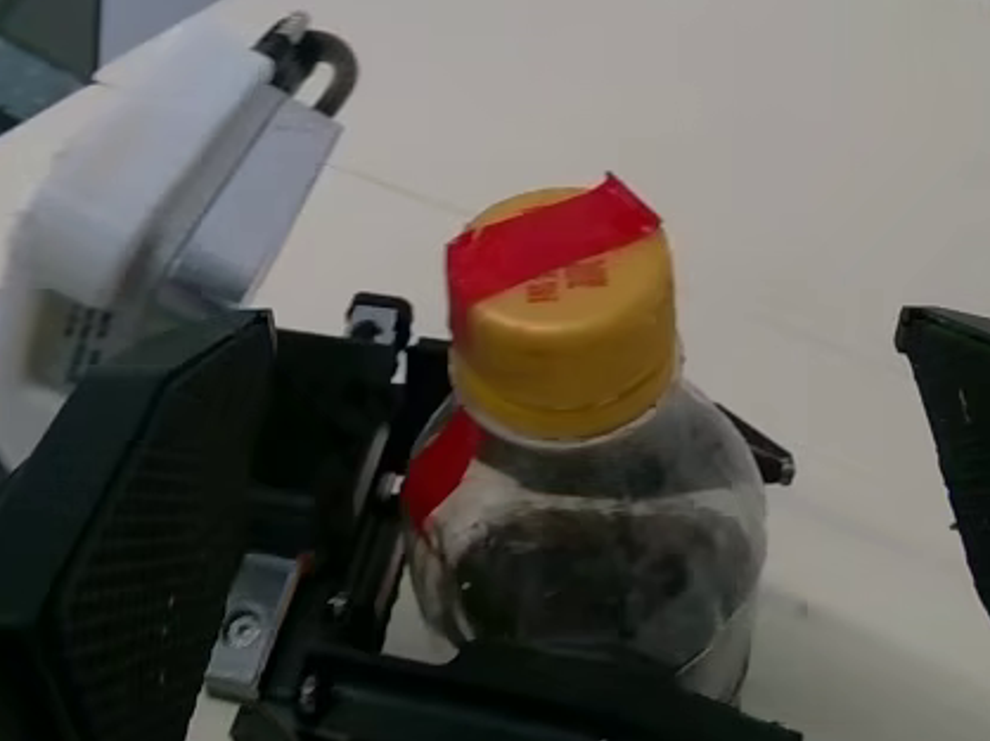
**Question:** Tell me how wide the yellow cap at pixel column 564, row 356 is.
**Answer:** 30 millimetres

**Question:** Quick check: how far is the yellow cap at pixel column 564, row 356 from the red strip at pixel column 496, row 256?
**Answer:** 17 millimetres

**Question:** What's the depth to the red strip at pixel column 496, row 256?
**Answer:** 118 millimetres

